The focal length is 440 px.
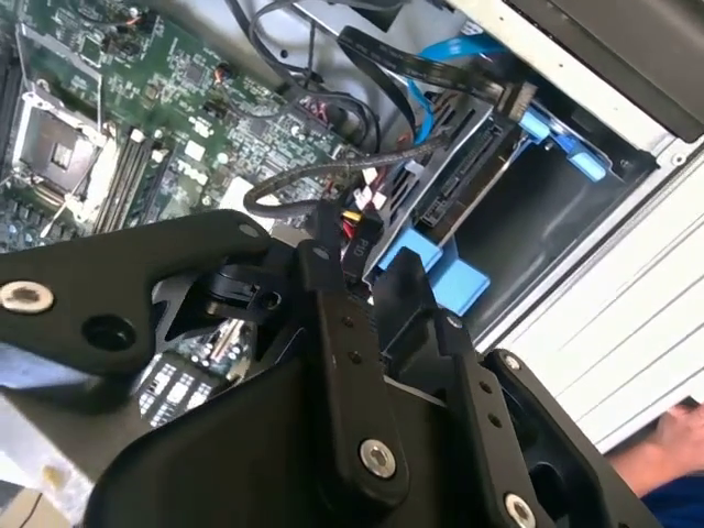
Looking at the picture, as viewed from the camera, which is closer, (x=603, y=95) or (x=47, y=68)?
(x=603, y=95)

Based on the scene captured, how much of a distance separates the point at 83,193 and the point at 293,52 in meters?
0.219

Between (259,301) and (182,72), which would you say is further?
(182,72)

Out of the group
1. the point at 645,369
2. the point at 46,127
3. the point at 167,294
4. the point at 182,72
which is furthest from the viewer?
the point at 645,369

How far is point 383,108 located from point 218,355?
278mm

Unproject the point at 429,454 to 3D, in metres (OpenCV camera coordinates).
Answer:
(0.015, 0.036, 0.080)

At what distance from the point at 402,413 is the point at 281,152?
28.5cm

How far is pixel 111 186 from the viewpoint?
1.193 feet

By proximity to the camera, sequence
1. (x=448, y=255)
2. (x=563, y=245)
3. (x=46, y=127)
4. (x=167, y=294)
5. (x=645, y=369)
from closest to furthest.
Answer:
1. (x=167, y=294)
2. (x=563, y=245)
3. (x=448, y=255)
4. (x=46, y=127)
5. (x=645, y=369)

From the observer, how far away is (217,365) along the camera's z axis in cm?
43.5

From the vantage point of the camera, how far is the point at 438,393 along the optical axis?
0.333 ft

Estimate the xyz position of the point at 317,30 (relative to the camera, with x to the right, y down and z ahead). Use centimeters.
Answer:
(-2.3, -16.5, 30.8)

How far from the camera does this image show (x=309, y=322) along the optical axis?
0.092m

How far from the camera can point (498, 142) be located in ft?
0.627

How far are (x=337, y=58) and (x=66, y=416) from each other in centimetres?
30.3

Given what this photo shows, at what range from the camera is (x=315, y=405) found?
76 millimetres

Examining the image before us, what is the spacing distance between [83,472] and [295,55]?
31.4 cm

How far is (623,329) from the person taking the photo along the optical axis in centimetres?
39.0

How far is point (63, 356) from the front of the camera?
6.1 cm

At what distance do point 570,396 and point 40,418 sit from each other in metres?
0.468

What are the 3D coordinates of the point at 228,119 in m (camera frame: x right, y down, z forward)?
(-0.094, -0.109, 0.333)

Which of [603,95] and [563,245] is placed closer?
[603,95]

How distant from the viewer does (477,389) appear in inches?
3.62
